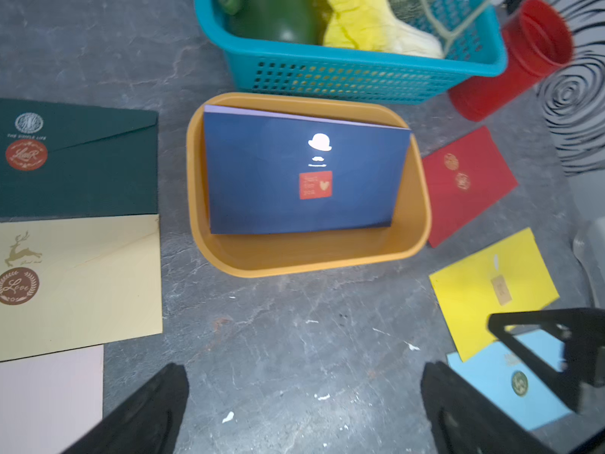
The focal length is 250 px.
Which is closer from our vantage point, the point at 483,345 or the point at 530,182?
the point at 483,345

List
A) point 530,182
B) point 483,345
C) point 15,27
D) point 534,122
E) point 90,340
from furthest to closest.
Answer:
point 534,122 → point 530,182 → point 483,345 → point 15,27 → point 90,340

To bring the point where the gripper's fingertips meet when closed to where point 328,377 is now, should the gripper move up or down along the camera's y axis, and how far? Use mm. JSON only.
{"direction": "down", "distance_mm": 103}

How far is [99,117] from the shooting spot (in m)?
0.260

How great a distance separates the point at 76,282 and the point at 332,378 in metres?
0.265

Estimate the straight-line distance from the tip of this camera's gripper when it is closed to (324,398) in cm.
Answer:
21.5

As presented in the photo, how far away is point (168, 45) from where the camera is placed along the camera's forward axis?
0.296 m

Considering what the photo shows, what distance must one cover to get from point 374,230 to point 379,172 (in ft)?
0.226

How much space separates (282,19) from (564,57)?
39.7cm

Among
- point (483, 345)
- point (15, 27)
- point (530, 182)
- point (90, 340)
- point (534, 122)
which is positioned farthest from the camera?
point (534, 122)

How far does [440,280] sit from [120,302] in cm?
37.2

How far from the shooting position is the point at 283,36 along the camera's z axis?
9.51 inches

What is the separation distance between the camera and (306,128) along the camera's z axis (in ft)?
0.815

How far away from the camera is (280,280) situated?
28.1cm

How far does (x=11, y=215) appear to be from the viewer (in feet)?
0.734

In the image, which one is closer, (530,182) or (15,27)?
(15,27)

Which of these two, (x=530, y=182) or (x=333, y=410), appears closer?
(x=333, y=410)

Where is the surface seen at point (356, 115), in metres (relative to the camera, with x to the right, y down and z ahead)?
(0.060, -0.117, 0.285)

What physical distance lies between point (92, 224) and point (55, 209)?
3.3cm

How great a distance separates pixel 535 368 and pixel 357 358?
158 mm

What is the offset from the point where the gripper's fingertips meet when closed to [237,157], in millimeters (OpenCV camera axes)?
(-62, -113, 148)

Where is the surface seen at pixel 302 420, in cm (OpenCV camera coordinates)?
(0.0, 18.7, 26.1)

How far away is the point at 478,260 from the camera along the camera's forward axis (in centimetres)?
36.9

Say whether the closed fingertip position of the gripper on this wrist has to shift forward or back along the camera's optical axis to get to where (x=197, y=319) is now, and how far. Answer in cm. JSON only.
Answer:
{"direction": "forward", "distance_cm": 15.6}

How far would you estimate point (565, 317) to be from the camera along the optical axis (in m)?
0.201

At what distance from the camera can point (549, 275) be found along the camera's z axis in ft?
1.335

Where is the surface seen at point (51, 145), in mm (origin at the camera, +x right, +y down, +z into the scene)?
(-239, -73, 242)
